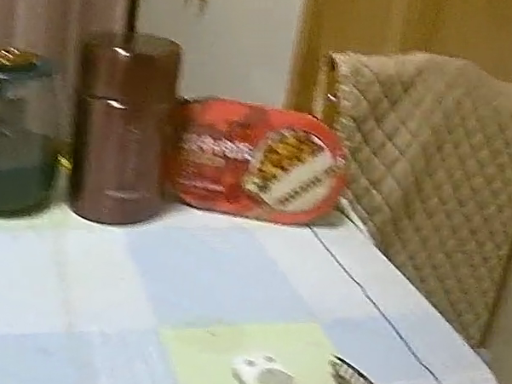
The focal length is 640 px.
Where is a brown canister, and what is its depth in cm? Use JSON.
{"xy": [124, 126], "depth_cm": 64.4}
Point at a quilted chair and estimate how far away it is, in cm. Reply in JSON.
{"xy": [440, 160], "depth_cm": 87.8}
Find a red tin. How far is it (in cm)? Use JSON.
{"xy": [261, 160], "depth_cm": 72.3}
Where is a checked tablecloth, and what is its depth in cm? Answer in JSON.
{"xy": [141, 305], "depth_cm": 57.1}
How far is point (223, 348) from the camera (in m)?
0.534
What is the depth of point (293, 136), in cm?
71.3
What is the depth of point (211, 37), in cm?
105.2
